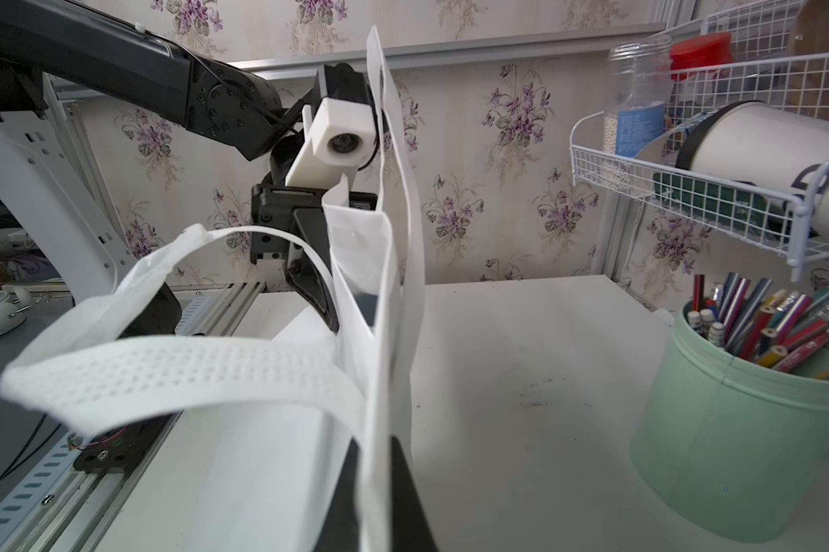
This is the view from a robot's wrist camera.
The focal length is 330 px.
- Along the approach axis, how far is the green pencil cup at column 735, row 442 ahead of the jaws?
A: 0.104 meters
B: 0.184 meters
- A
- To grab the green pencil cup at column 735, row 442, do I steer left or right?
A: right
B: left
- A
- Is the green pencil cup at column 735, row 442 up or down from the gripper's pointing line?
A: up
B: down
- B
